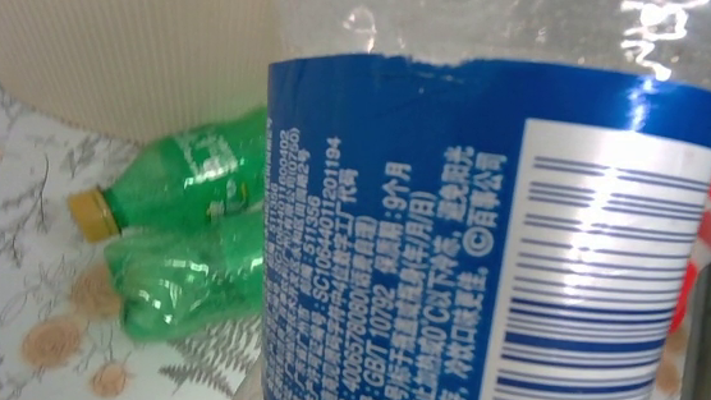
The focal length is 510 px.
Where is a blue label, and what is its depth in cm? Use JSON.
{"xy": [482, 224], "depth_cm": 4.6}
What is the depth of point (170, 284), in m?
0.26
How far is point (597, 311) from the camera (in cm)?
4.6
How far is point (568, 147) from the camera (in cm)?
4.3
